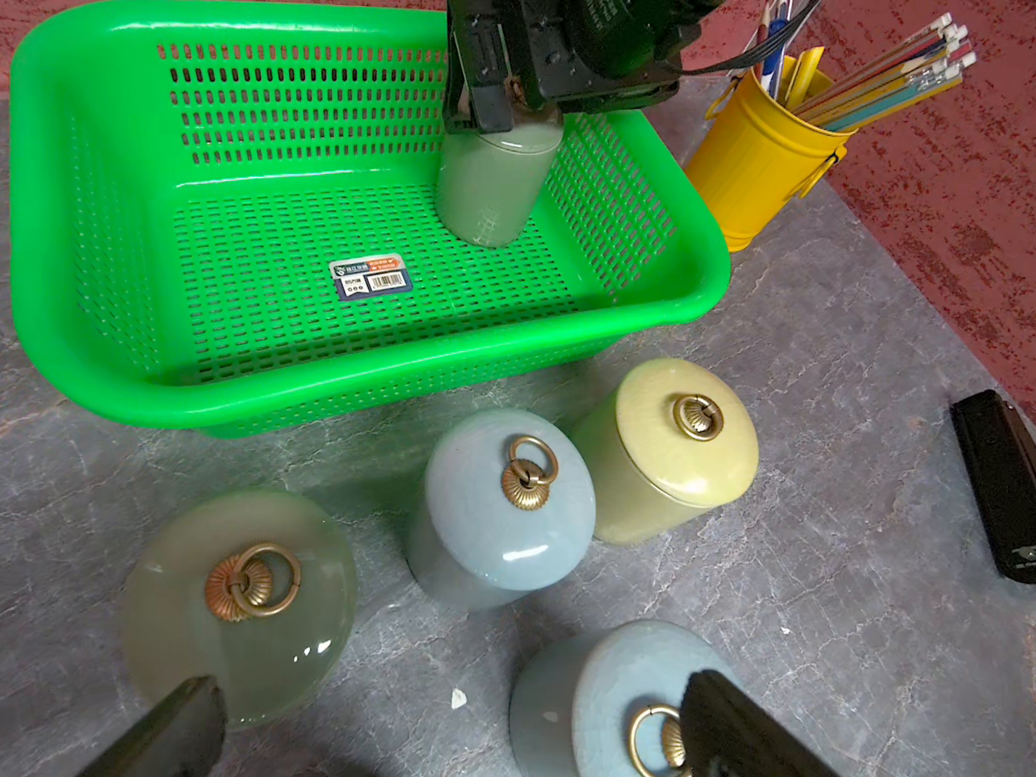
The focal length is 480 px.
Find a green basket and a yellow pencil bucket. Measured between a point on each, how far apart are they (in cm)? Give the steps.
Green basket: pixel (291, 401), depth: about 19.9 cm
Yellow pencil bucket: pixel (751, 155), depth: about 39.2 cm
Difference in the image plane: about 36.8 cm
Depth difference = 39.2 - 19.9 = 19.3 cm
Total distance = sqrt(difference in the image plane^2 + depth difference^2) = sqrt(36.8^2 + 19.3^2) = 41.6 cm
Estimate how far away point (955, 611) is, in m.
0.34
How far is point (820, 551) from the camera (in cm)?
34.1
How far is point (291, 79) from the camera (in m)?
0.33
